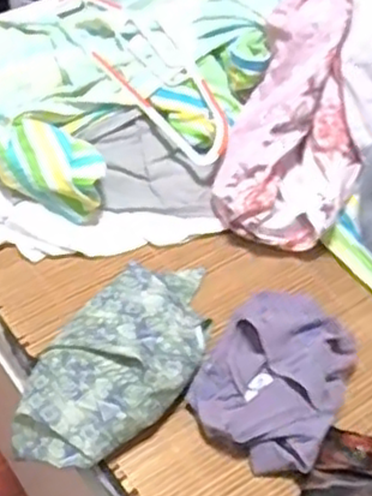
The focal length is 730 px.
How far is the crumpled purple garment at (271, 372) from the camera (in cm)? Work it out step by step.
Edges: (319, 304), (234, 452)
Physical size: about 19.0 cm
Apparent size = sqrt((319 - 234)^2 + (452 - 304)^2) = 171 px
Distance from the camera = focal length * physical size / apparent size = 730 * 19.0 / 171 = 81.1 cm
